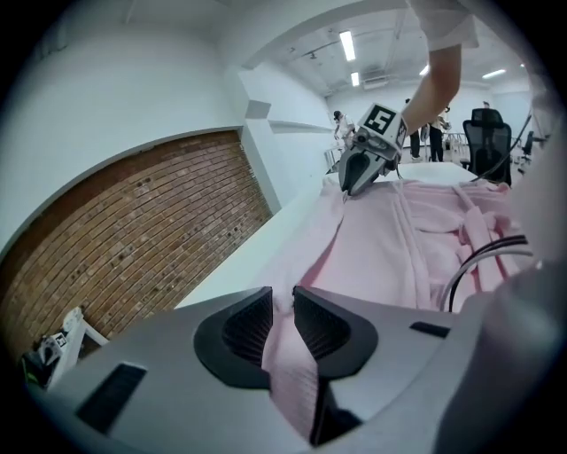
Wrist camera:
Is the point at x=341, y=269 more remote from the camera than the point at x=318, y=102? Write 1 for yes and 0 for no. 0
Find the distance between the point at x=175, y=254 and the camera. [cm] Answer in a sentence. Judging by eye, the point at x=175, y=254 is 86.2 centimetres from the camera.
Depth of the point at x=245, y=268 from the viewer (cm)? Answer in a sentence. The point at x=245, y=268 is at a depth of 20.3 centimetres.
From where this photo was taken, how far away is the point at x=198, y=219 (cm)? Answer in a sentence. Along the camera's viewing axis, the point at x=198, y=219 is 102.6 centimetres out.
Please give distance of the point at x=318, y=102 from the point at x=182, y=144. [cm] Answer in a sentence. The distance of the point at x=318, y=102 from the point at x=182, y=144 is about 492.8 centimetres.
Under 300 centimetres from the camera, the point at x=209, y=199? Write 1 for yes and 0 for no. 1
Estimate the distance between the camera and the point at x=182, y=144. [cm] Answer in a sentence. Along the camera's viewing axis, the point at x=182, y=144 is 88.4 centimetres out.
